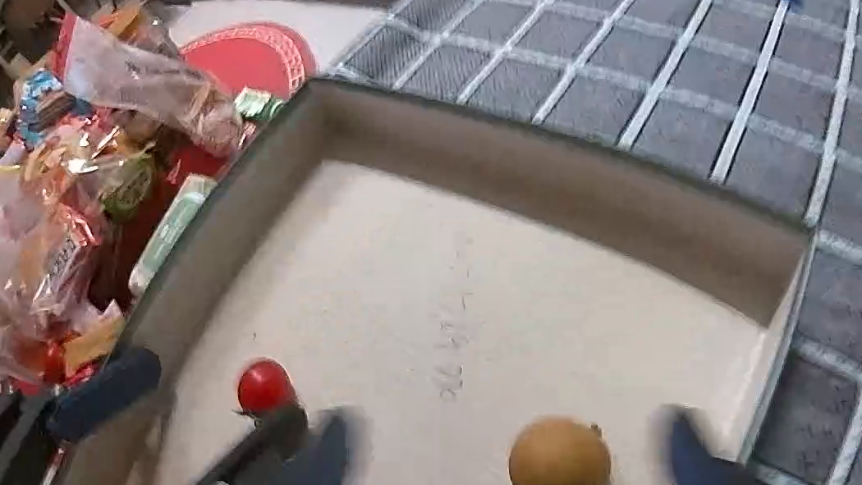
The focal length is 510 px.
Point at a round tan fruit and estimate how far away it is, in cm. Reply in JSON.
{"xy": [561, 461], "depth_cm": 11.9}
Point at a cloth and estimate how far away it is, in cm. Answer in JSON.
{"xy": [684, 55], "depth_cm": 20.2}
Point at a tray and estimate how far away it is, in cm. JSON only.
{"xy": [487, 301], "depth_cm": 16.6}
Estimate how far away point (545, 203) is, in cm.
17.4
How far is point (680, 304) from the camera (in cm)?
15.2
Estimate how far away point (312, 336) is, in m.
0.175
